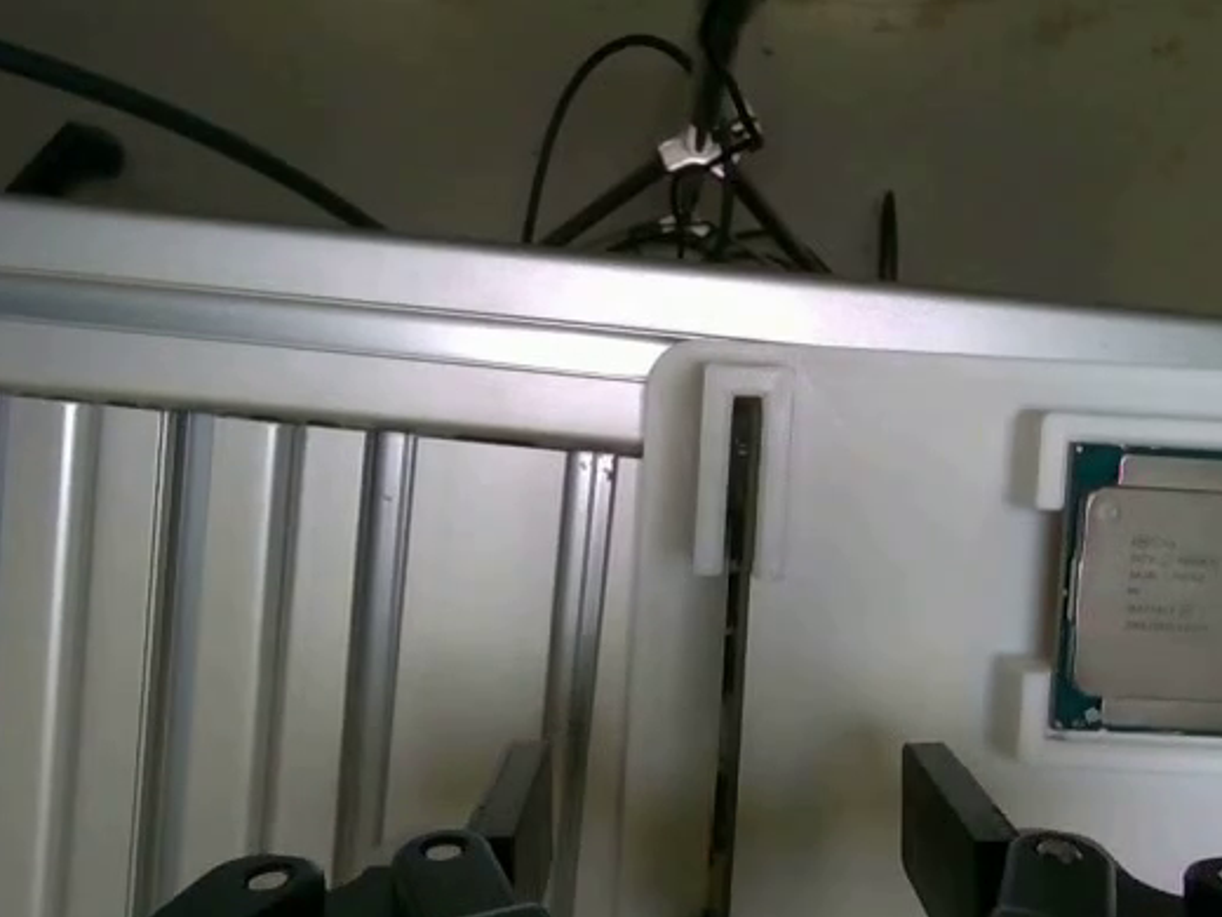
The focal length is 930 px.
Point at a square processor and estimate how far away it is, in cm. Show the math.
Position in the image: (1187, 584)
Endpoints: (1177, 731), (1192, 451)
Size in pixels = sqrt((1192 - 1177)^2 + (731 - 451)^2) = 280 px
Real size: about 5.1 cm
Distance = focal length * real size / size in pixels = 930 * 5.1 / 280 = 16.9 cm
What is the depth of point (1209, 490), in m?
0.163
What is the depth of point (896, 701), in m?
0.174
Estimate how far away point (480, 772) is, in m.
0.184
